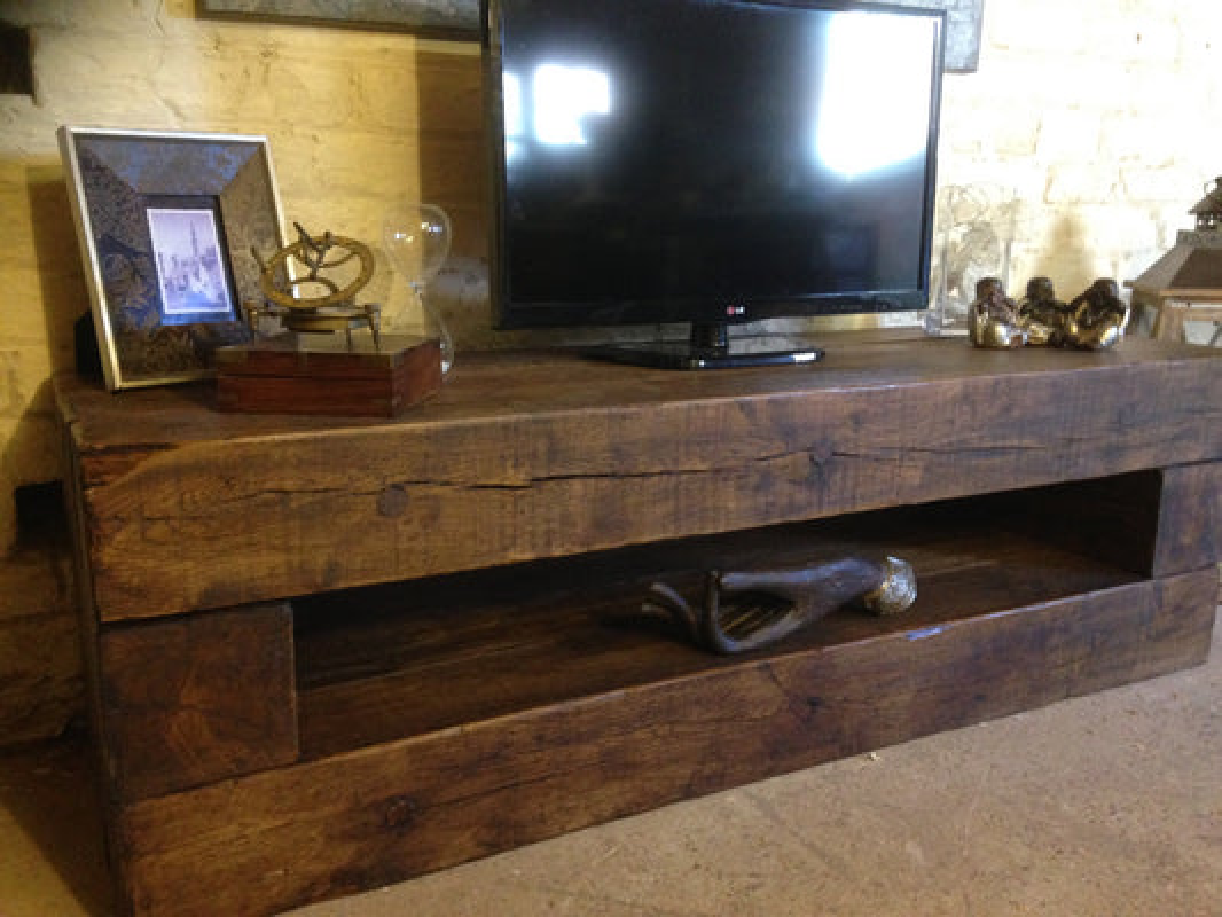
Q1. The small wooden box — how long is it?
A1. 0.21 m or so.

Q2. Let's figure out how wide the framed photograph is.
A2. 0.22 m wide.

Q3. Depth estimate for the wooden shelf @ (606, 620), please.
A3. It's about 1.96 m away.

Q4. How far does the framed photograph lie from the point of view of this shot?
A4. That's 1.79 m.

